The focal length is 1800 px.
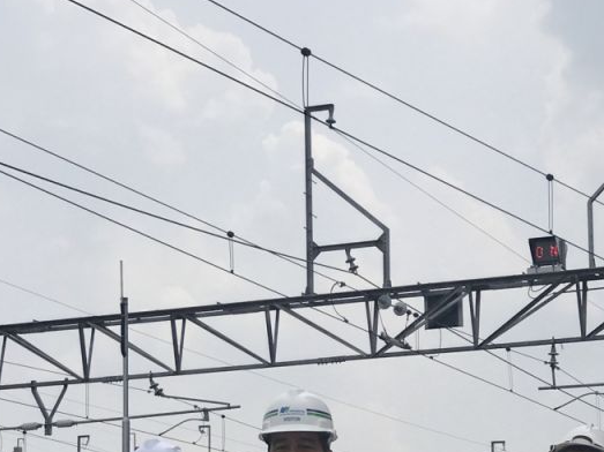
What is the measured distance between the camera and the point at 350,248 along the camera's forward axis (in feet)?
80.2

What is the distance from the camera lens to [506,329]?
2420 cm

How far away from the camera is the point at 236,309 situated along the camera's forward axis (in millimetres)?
25088

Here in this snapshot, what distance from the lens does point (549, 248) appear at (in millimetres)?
23631

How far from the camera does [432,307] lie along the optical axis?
24337 millimetres

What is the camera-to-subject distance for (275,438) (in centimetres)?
586

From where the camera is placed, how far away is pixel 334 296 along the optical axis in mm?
24107

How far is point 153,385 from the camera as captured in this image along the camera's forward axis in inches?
1438

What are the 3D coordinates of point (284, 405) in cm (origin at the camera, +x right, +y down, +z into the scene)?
(-6, 59, 590)

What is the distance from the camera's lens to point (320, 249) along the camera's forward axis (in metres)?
24.4

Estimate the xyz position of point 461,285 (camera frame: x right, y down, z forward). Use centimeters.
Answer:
(214, 80, 2408)
